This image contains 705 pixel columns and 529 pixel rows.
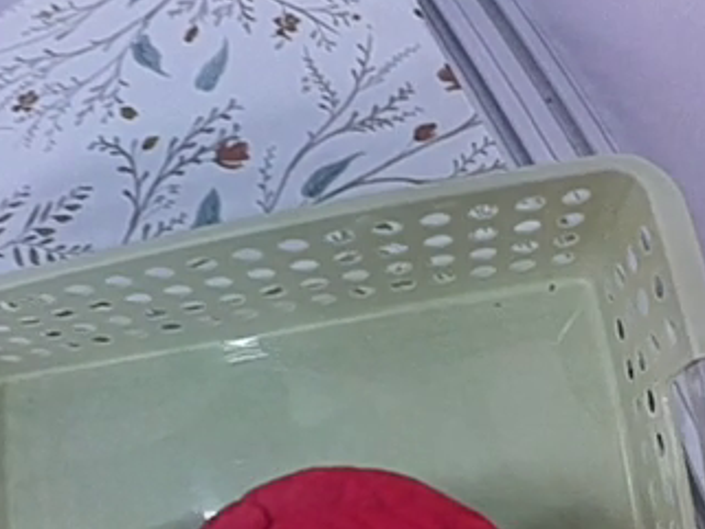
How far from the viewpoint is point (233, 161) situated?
1.081 ft

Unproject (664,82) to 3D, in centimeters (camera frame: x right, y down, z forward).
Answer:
(12.4, -7.4, 27.6)

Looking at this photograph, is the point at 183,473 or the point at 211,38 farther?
the point at 211,38

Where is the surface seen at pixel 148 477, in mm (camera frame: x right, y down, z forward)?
(-81, 84, 281)

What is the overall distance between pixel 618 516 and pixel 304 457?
11.9 cm

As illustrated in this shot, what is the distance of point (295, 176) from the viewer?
32.2 cm

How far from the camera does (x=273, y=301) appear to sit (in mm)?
270

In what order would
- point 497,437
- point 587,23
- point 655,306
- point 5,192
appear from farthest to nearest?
1. point 5,192
2. point 587,23
3. point 497,437
4. point 655,306

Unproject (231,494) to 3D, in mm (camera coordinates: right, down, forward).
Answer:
(-46, 88, 273)

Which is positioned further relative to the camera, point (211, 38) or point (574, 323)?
point (211, 38)

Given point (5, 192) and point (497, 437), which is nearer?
point (497, 437)

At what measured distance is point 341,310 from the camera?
0.940ft

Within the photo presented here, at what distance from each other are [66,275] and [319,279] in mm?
85

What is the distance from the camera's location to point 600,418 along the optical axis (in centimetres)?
26.4

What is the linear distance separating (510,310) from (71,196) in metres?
0.21

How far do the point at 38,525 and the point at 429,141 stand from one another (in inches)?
9.16

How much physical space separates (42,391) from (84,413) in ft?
0.08

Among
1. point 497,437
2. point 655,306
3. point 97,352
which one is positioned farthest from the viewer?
point 97,352

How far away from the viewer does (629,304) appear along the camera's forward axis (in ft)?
0.79

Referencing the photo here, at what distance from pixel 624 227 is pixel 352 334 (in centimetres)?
11.2

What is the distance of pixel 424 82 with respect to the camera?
33.0cm

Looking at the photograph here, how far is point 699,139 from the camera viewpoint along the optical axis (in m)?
0.27

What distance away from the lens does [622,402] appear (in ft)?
0.86
